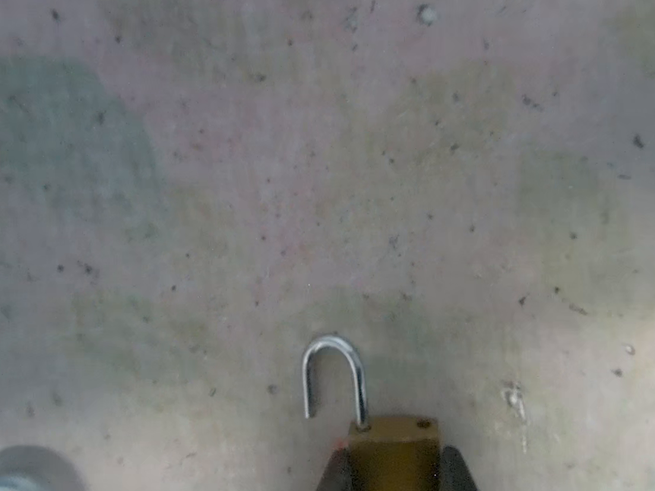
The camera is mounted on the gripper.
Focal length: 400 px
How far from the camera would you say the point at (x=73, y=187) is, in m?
about 0.104 metres

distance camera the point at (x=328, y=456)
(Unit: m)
about 0.101 metres

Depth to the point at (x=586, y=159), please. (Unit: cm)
about 8.7 centimetres

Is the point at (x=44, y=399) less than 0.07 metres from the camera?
nope

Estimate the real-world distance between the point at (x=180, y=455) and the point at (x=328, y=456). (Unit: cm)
about 3.6 centimetres

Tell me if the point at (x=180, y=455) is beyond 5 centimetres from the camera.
yep

